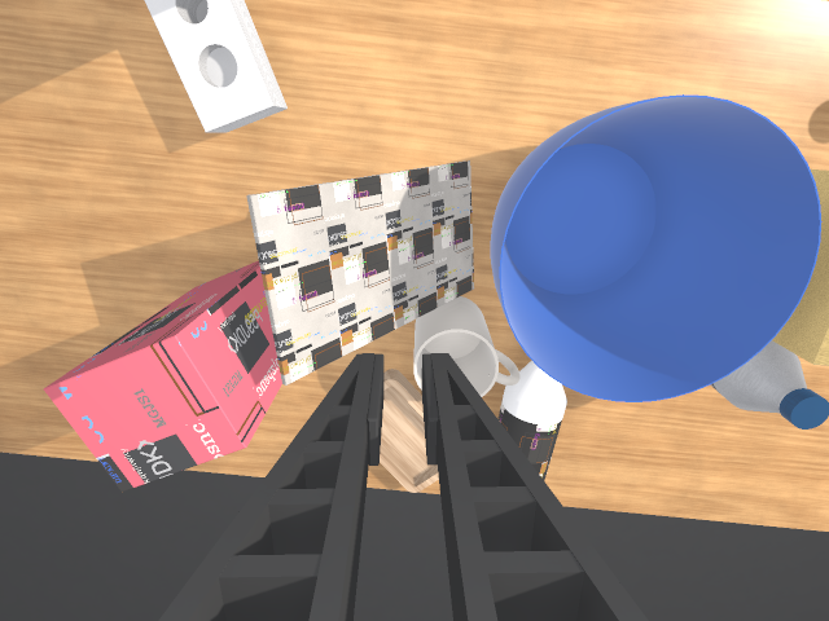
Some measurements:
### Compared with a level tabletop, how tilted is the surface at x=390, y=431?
around 0 deg

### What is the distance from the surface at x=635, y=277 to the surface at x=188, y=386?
around 44.8 cm

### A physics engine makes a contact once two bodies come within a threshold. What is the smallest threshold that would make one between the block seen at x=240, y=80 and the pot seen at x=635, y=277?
around 22.1 cm

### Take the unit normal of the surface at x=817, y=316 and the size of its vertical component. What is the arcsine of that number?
around 0 deg

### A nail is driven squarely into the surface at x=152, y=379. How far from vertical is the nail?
around 0 deg

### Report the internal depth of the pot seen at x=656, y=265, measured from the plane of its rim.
around 17.9 cm

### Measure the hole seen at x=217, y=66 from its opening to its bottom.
around 1.6 cm

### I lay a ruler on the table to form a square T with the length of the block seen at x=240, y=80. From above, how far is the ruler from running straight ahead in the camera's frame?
around 71 deg

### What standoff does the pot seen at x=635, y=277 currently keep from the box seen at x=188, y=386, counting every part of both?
around 20.5 cm

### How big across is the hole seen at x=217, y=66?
around 3.4 cm

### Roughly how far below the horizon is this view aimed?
around 70 deg

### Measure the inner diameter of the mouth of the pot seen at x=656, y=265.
around 22.3 cm

